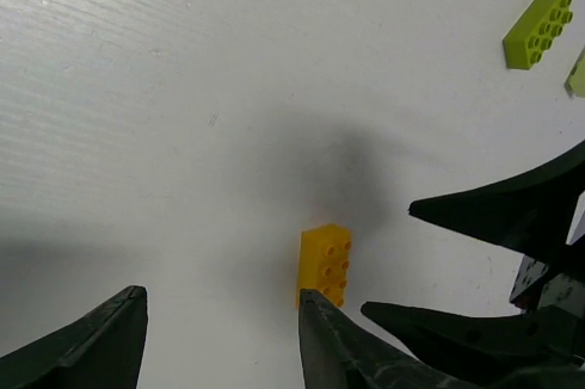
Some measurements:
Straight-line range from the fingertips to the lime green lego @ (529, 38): three hundred eighty-seven millimetres.
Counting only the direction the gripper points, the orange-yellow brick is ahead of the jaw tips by one hundred twenty-six millimetres.
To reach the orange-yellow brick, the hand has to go right.
